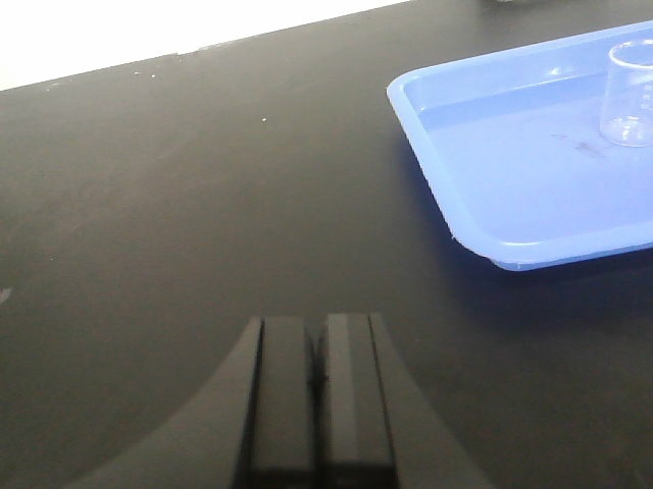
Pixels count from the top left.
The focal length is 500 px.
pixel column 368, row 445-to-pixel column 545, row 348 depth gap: 6.6 inches
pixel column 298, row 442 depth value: 3.0 inches
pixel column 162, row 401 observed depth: 10.2 inches
